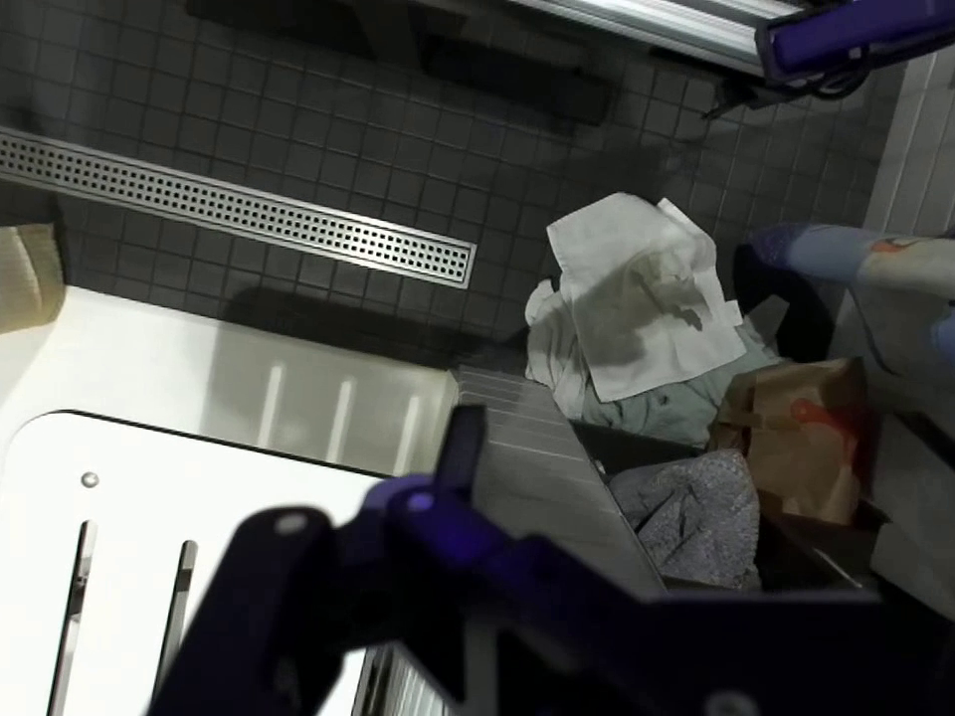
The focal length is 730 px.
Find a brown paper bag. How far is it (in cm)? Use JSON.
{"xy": [792, 419], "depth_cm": 94.0}
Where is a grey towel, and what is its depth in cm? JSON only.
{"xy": [685, 498], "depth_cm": 77.5}
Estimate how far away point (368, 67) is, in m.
1.075
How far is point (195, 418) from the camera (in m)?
1.111
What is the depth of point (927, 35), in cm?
29.2
